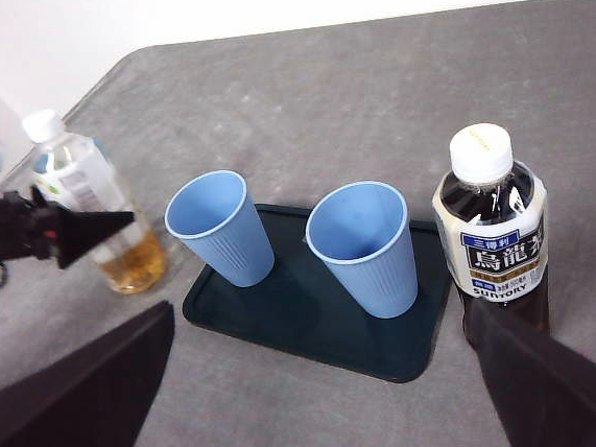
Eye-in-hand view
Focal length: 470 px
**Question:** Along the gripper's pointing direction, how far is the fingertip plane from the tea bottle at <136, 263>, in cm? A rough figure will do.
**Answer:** approx. 35 cm

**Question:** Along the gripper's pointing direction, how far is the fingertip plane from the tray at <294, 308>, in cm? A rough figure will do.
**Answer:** approx. 28 cm

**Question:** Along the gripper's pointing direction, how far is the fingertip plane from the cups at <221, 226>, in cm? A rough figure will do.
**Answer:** approx. 27 cm

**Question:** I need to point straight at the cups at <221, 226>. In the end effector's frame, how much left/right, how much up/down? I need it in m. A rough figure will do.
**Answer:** 0.09 m to the left / 0.10 m down

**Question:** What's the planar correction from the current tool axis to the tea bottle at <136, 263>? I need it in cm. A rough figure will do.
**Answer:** 20 cm to the left / 18 cm down

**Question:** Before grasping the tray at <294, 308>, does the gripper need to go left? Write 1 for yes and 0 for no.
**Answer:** 1

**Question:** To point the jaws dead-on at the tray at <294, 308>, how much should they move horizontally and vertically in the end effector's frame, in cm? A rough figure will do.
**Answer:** 3 cm to the left / 19 cm down

